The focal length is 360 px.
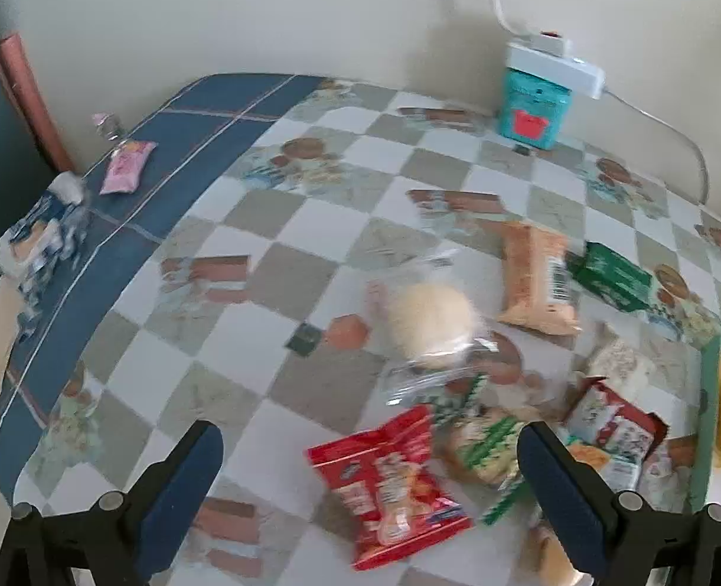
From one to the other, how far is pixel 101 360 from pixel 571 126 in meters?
0.610

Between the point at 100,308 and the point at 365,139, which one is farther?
the point at 365,139

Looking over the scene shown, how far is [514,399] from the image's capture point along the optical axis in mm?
230

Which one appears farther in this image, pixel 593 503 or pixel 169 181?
pixel 169 181

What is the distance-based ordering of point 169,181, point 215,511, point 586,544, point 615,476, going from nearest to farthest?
1. point 586,544
2. point 615,476
3. point 215,511
4. point 169,181

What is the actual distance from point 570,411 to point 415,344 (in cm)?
11.7

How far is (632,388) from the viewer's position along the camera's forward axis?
20.6 centimetres

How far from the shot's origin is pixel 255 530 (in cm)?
18.7

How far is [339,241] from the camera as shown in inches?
12.26

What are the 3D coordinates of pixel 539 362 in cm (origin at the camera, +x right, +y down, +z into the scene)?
(13.3, 5.0, 24.3)

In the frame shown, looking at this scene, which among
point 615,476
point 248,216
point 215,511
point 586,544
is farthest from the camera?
point 248,216

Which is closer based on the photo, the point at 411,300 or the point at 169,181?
the point at 411,300

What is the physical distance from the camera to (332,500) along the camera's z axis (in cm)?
19.9

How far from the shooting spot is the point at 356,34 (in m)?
0.433

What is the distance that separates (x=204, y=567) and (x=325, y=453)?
12.4 cm

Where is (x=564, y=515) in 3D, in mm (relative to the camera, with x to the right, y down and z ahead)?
(52, 55, 68)

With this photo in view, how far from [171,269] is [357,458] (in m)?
0.242

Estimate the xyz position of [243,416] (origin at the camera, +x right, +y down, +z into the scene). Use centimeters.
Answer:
(-8.1, 8.4, 23.0)

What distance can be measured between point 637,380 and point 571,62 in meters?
0.339

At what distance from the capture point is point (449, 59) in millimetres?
414

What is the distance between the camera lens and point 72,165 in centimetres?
108.2

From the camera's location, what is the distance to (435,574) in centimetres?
16.9

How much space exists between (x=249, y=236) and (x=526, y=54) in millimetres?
361
